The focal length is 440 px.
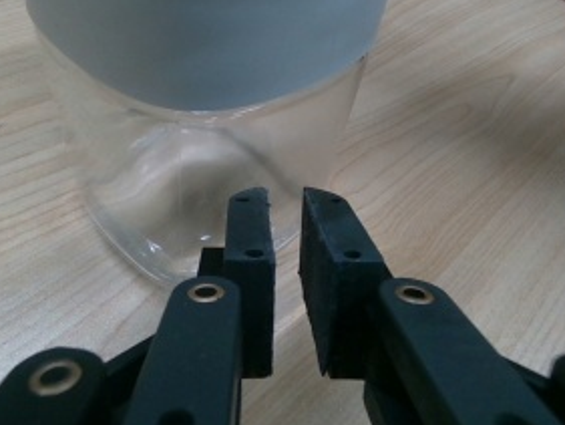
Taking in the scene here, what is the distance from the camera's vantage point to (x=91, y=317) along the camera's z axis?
12.1 cm

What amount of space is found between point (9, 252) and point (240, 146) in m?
0.087

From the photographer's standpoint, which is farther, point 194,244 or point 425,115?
point 425,115

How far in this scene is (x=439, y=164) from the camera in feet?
0.636

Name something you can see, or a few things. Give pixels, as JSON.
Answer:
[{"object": "jar", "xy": [206, 111]}]

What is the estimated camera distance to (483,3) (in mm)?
323

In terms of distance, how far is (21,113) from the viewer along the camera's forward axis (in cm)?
17.1

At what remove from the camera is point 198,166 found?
0.520 feet

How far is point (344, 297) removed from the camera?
3.06 inches

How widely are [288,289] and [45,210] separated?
3.44 inches

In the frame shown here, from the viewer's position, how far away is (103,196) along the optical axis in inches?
5.80

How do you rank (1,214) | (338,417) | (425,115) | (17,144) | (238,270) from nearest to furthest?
(238,270)
(338,417)
(1,214)
(17,144)
(425,115)

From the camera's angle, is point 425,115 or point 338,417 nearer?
point 338,417

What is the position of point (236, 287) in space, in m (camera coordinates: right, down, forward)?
(-0.008, 0.012, 0.072)

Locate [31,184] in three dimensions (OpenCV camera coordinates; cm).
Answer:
(-9.1, -1.0, 14.8)

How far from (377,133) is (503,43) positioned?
14.6 cm

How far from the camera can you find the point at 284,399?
0.118 metres

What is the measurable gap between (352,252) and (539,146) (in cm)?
17.8
